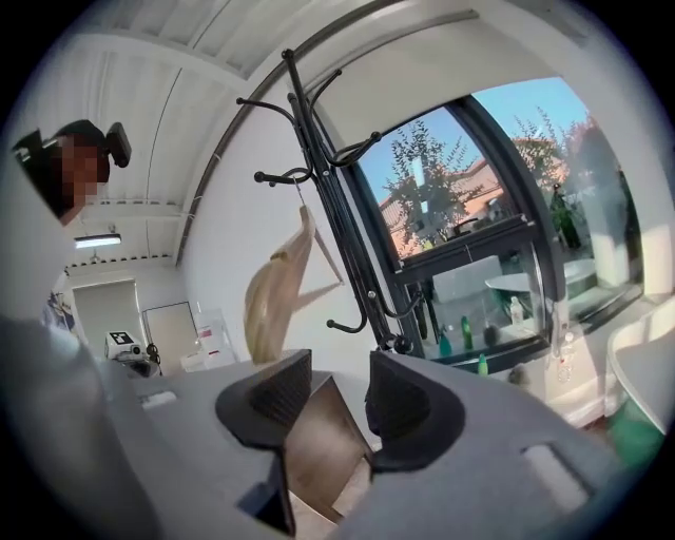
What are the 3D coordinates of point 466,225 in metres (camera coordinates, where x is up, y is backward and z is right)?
(0.200, -0.579, 0.568)

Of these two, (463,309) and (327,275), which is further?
(463,309)

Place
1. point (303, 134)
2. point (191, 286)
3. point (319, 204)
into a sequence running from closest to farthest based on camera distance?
point (303, 134)
point (319, 204)
point (191, 286)

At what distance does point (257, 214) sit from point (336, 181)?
0.769 m

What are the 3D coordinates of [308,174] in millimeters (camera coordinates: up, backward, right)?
(196, -294, -61)

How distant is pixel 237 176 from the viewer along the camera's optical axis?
39.48 inches

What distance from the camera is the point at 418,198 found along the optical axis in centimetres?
68.0

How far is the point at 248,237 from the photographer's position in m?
0.935

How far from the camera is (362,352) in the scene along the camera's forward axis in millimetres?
580

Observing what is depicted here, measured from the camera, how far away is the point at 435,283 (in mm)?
776

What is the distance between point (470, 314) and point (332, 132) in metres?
1.309

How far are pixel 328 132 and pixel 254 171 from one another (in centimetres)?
52.9

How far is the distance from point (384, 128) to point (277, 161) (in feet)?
1.940

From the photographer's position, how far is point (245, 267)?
0.986 meters

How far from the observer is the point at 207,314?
4.244 ft

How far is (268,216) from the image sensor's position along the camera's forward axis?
2.647 ft

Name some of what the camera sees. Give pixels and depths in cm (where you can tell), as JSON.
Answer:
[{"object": "hanger", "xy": [275, 288]}, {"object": "rack", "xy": [327, 190], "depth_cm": 28.1}]

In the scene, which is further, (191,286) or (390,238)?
(191,286)
